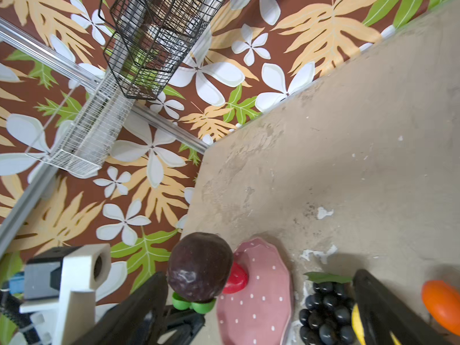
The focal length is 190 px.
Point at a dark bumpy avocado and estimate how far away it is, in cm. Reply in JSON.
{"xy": [200, 260], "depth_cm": 16.9}
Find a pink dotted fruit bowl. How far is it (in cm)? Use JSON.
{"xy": [254, 312], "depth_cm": 35.6}
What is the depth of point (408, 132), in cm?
29.7
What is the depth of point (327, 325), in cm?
22.6
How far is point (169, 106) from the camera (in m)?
0.717
